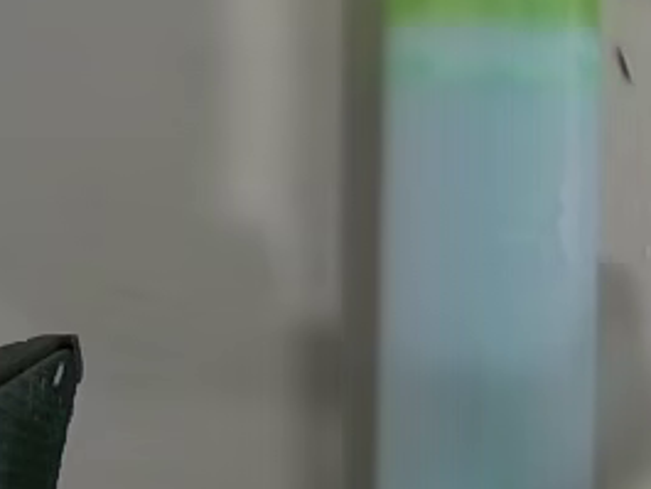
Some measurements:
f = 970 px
Input: Looking at this photo, is the mint-green marker seen at (482, 350) farther from the camera than the point at (325, 244)? True or false?
Output: False
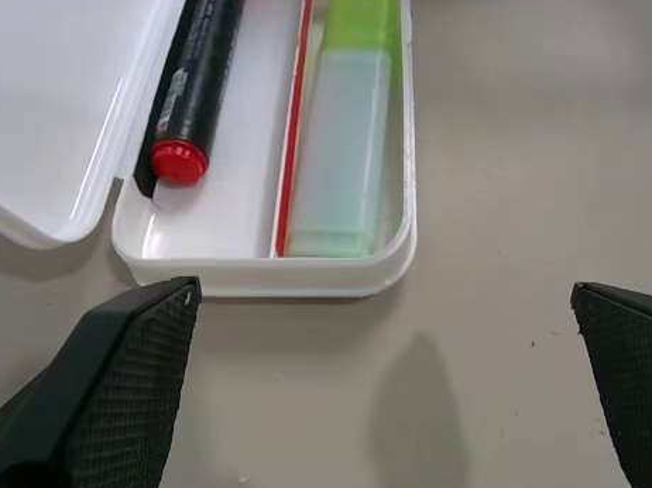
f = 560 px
Input: Looking at this photo, is the mint-green marker seen at (349, 126) farther from the camera than the point at (352, 440)? True or false?
Output: True
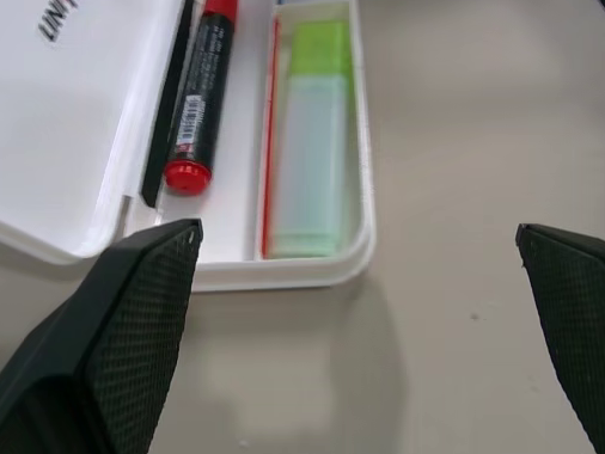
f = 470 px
Input: Looking at this photo, is the red marker seen at (194, 86) farther from the camera than the point at (361, 427)? True or false?
Output: True
